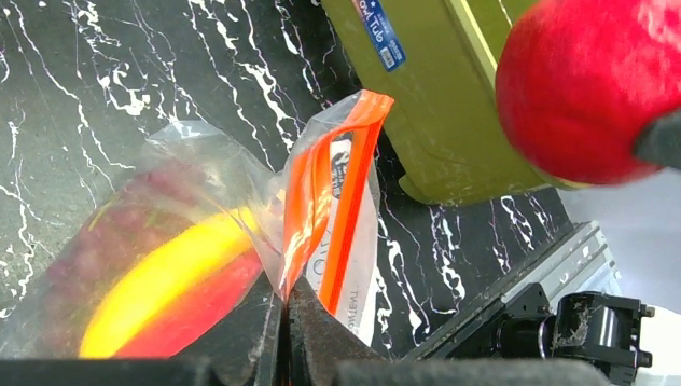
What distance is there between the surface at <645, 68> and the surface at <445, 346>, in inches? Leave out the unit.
16.3
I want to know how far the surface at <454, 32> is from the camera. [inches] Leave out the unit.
15.5
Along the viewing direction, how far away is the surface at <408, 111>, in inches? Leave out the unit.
18.3
